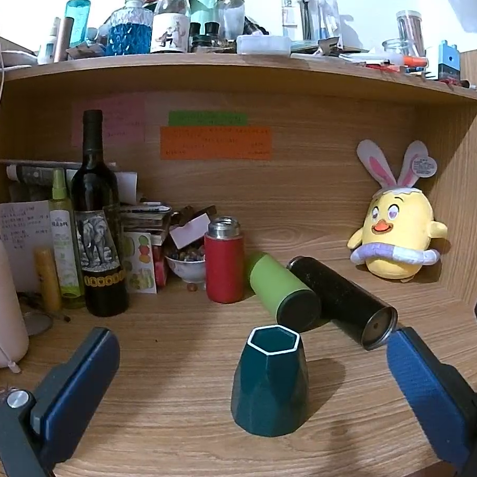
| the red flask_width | 5.9 centimeters |
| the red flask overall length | 13.4 centimeters |
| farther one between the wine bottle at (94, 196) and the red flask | the red flask |
